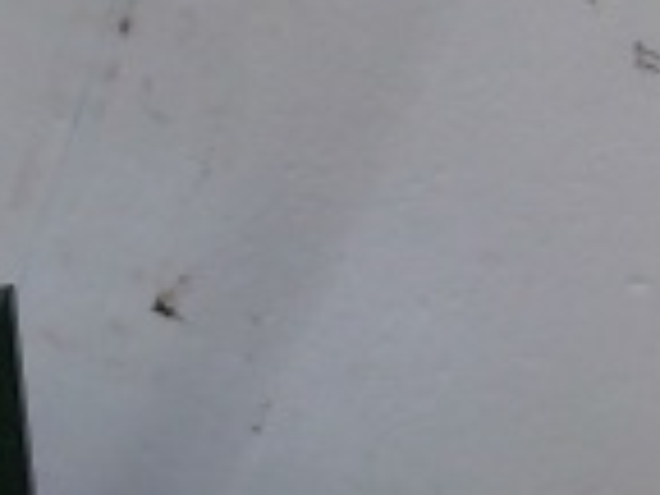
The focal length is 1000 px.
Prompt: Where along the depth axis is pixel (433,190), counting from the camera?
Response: 27.1 centimeters

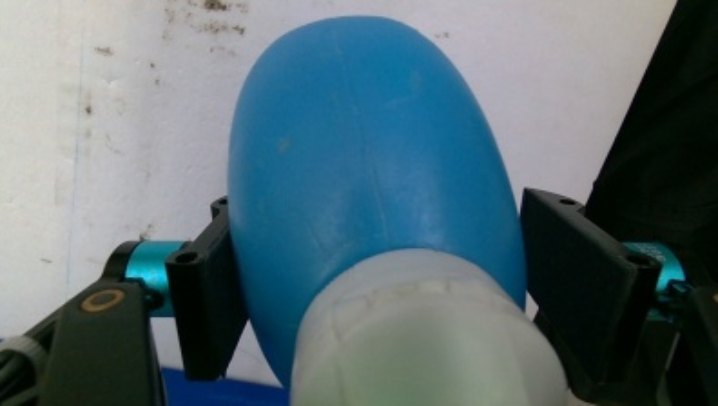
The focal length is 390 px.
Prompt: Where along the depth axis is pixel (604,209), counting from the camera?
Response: 29.3 centimeters

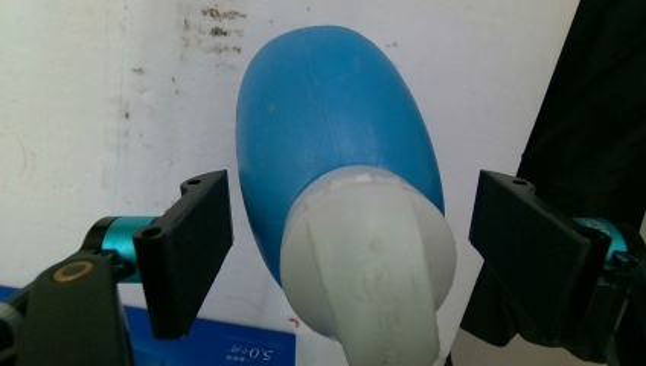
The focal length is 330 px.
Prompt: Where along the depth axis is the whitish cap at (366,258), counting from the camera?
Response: 4.4 centimeters

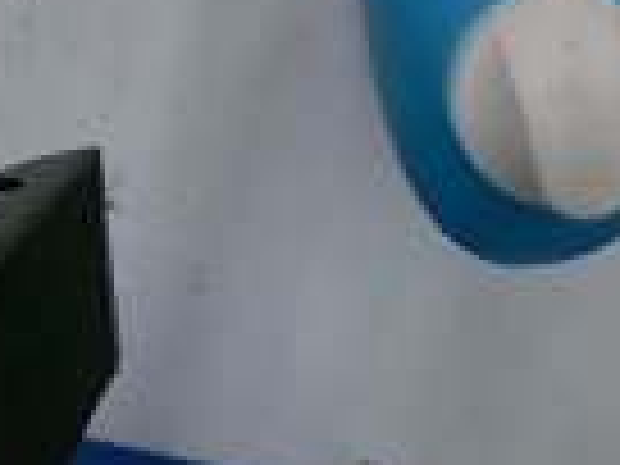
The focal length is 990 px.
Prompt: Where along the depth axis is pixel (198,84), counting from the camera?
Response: 33.3 centimeters

